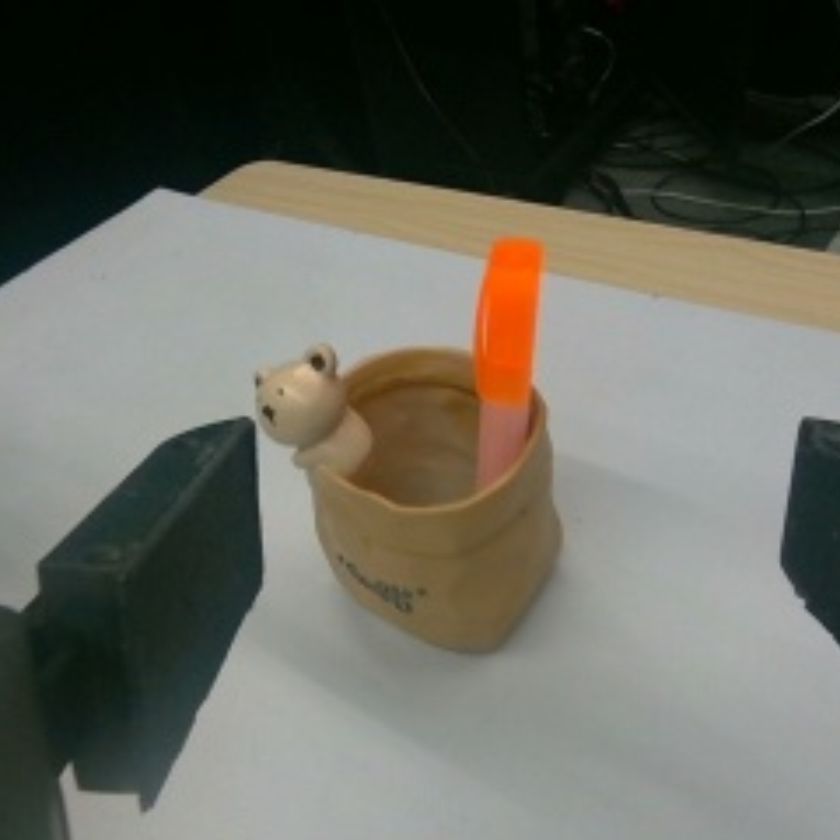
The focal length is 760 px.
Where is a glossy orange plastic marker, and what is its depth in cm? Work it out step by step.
Location: (512, 267)
Edge pixels: (472, 361), (531, 366)
Size in the image = sqrt((531 - 472)^2 + (366 - 361)^2) = 59 px
Actual size ≈ 1.6 cm
Distance from the camera = focal length * actual size / size in the image = 760 * 1.6 / 59 = 20.6 cm
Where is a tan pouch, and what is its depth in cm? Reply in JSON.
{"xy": [442, 551], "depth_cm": 21.4}
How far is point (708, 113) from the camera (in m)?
1.527
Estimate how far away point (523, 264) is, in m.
0.193
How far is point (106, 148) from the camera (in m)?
0.975
